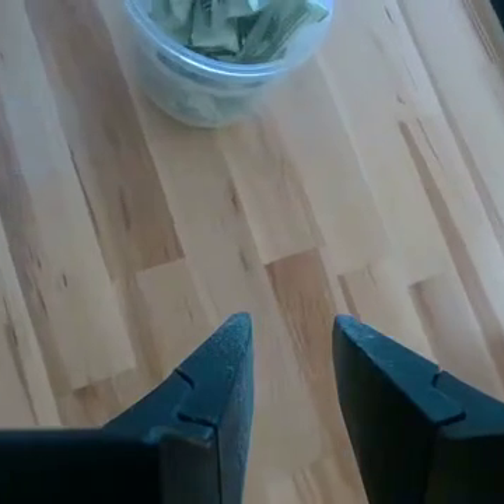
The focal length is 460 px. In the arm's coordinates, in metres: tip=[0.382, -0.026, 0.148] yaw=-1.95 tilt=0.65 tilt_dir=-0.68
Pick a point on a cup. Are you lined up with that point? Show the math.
Cup: pixel (219, 51)
Spot straight below the gripper: (207, 355)
Error right in the picture ≈ -0.010 m (as if seen from straight overhead; perspective puts the point's pixel right of the landing spot)
Error up in the picture ≈ 0.138 m
Picture right, in the arm's axes = (cos(yaw), sin(yaw)) = (cos(-1.95), sin(-1.95)) = (-0.370, -0.929)
Picture up, in the arm's axes = (-sin(yaw), cos(yaw)) = (0.929, -0.370)
Move = error right · picture right + error up · picture up = -0.010 · (-0.370, -0.929) + 0.138 · (0.929, -0.370) = (0.132, -0.042) m
Goal = tip + move = (0.382, -0.026) + (0.132, -0.042) = (0.514, -0.068) m
Length of the move = √(0.132² + (-0.042)²) = 0.139 m
Lined up (within 0.02 m)? 0.139 ≥ 0.02, so no
